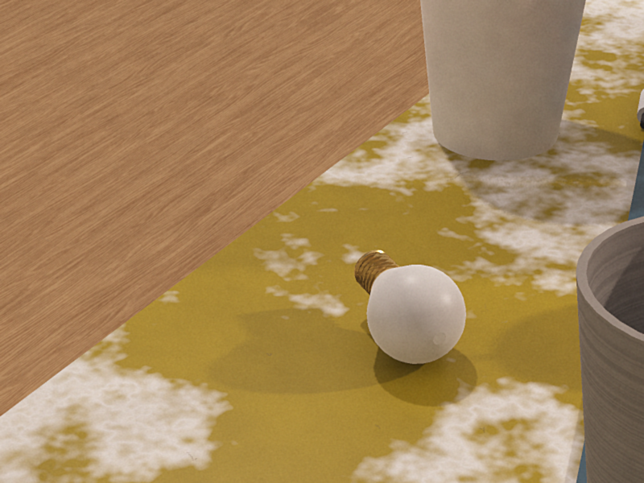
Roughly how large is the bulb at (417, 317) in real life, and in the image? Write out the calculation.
Actual span ≈ 3.7 cm
Endpoints: (403, 267), (429, 361)
Span in the image = √((429 - 403)² + (361 - 267)²) = 98 px
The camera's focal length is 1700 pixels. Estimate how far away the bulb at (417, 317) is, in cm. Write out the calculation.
Depth = focal length × actual span / span in the image = 1700 × 3.7 / 98 = 64.2 cm
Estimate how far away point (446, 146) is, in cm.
82.2
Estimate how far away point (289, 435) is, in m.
0.62
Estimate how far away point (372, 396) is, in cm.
64.2
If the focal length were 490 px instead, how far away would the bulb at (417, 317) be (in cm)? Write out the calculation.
Depth = focal length × actual span / span in the image = 490 × 3.7 / 98 = 18.5 cm
